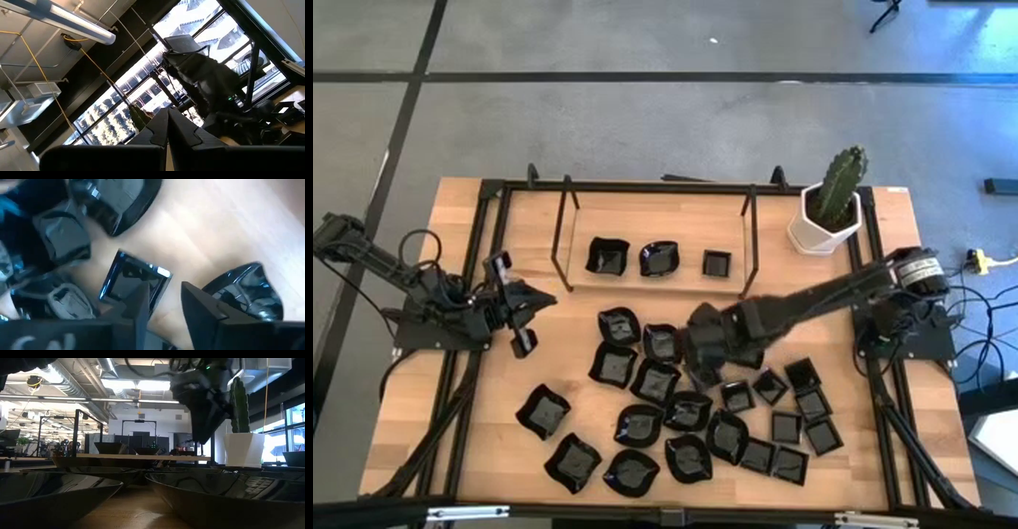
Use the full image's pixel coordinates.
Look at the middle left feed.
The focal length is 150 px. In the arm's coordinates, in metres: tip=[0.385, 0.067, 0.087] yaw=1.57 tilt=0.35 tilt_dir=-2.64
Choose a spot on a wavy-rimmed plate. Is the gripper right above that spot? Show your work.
Wavy-rimmed plate: pixel (245, 293)
Going straight down, the gripper lands at: (170, 277)
Error right in the image ≈ 0.066 m
Error up in the image ≈ -0.009 m
Image right, in the arm's axes = (cos(yaw), sin(yaw)) = (cos(1.57), sin(1.57)) = (0.001, 1.000)
Image up, in the arm's axes = (-sin(yaw), cos(yaw)) = (-1.000, 0.001)
Move = error right × image right + error up × image up = 0.066 × (0.001, 1.000) + (-0.009) × (-1.000, 0.001) = (0.009, 0.066) m
Goal = tip + move = (0.385, 0.067) + (0.009, 0.066) = (0.394, 0.133) m
Length of the move = √(0.009² + 0.066²) = 0.067 m
Lined up (within 0.02 m)? 0.067 ≥ 0.02, so no
